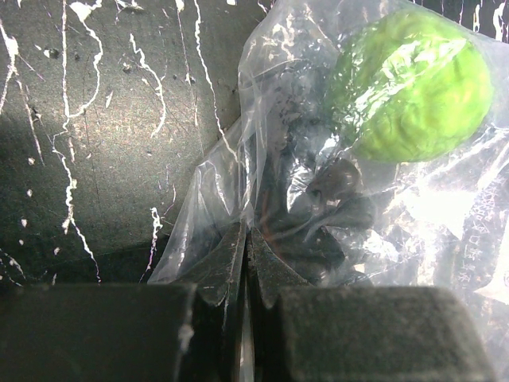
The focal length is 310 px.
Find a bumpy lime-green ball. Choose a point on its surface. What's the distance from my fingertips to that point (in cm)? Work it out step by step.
Where the fingertips would meet: at (244, 232), depth ≈ 14.9 cm
Bumpy lime-green ball: at (410, 91), depth ≈ 14.5 cm
Forward = object depth - fingertip depth = 14.5 - 14.9 = -0.4 cm
Right of the fingertips ≈ 7.8 cm
Down from the fingertips ≈ -6.7 cm
Total distance = √(forward² + right² + down²) = √((-0.4)² + 7.8² + (-6.7)²) = 10.3 cm
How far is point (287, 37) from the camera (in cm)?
15.8
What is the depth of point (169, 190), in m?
0.137
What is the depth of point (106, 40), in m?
0.117
